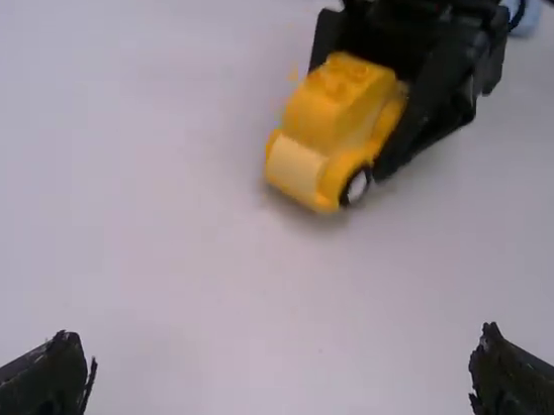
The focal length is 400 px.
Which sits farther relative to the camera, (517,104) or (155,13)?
(155,13)

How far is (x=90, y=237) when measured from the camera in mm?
214

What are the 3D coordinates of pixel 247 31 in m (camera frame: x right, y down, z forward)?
(-0.028, -0.166, 0.374)

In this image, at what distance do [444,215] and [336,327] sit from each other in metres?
0.108

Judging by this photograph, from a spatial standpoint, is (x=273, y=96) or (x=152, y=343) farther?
(x=273, y=96)

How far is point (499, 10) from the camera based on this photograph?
20.0 centimetres

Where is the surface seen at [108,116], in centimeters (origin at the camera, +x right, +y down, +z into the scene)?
(-11.9, -6.4, 27.9)

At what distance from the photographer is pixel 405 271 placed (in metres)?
0.219

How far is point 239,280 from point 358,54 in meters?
0.155

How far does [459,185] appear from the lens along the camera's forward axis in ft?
0.879

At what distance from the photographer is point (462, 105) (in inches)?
9.03

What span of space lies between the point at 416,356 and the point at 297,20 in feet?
1.108

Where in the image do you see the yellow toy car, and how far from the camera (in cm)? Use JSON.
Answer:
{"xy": [339, 115], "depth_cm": 19.1}

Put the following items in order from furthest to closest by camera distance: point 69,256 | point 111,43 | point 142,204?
point 111,43, point 142,204, point 69,256

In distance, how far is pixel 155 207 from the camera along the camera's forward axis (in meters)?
0.231

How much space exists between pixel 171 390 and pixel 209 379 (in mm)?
17

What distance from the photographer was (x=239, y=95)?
1.013 feet

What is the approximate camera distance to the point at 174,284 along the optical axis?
201mm
